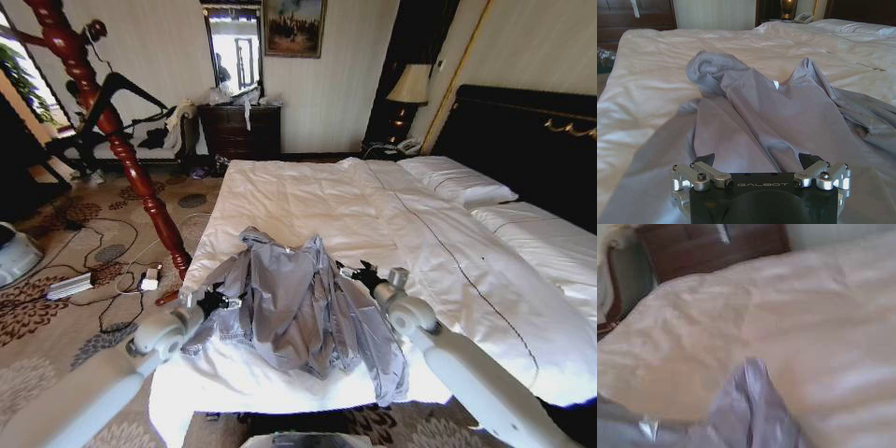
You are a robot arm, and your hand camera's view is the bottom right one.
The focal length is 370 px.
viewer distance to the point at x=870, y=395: 50.4 cm
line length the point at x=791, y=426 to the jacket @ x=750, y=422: 5.0 cm
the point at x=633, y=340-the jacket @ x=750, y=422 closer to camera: the jacket @ x=750, y=422
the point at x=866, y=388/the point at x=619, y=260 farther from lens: the point at x=619, y=260
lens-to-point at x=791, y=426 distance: 44.5 cm
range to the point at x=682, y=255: 318.5 cm
